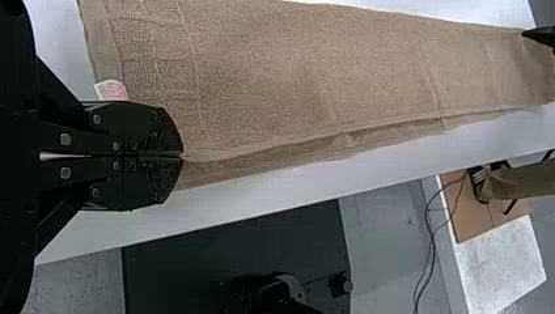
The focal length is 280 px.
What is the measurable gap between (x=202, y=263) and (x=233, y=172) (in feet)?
1.584

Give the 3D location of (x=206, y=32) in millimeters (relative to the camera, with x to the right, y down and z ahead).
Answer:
(-64, -112, 255)

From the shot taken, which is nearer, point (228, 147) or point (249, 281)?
point (228, 147)

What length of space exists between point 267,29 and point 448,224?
1604 mm

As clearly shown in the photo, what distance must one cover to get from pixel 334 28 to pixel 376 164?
16.9cm

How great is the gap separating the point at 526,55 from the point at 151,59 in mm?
699

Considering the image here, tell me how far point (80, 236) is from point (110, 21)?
16.2 cm

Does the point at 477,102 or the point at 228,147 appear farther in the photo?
the point at 477,102

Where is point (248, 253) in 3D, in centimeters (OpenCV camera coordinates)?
(-7.4, 24.3, 70.5)

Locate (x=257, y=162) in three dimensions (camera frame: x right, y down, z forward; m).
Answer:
(-0.019, 0.006, 0.260)

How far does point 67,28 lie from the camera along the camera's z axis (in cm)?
21.0

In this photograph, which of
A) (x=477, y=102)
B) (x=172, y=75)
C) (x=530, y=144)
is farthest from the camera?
(x=530, y=144)

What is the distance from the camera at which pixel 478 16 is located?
54.0 centimetres

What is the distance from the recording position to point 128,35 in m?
0.222

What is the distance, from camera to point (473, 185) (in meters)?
1.659

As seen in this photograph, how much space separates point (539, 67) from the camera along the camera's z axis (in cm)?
58.0

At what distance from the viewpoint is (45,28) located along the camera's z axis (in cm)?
20.3

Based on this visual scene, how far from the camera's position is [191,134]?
0.769ft

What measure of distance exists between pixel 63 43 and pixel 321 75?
230 millimetres

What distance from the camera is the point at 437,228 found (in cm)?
155.0

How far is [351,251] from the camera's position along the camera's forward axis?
1.309 m

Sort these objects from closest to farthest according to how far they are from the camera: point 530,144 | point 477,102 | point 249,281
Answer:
point 477,102, point 530,144, point 249,281

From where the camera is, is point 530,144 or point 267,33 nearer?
point 267,33
